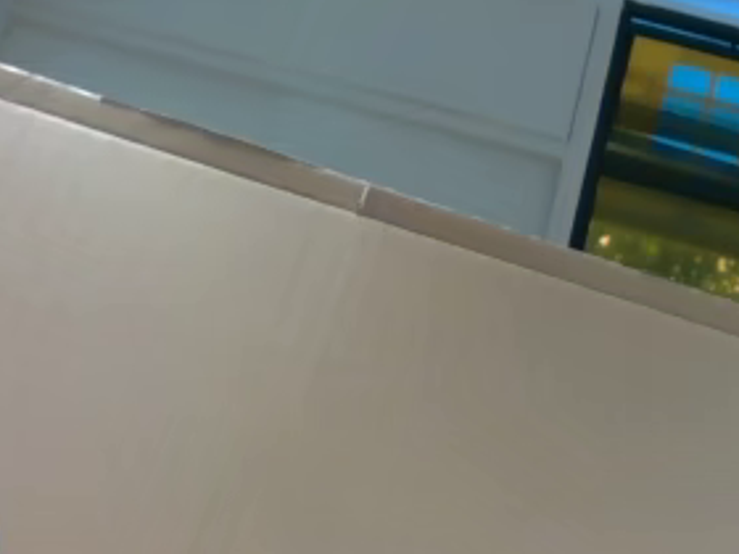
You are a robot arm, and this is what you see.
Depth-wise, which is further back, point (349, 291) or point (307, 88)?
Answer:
The more distant is point (307, 88).
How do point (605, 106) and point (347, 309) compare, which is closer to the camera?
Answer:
Point (347, 309), I think.
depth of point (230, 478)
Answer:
The camera is 0.795 m from point (230, 478).
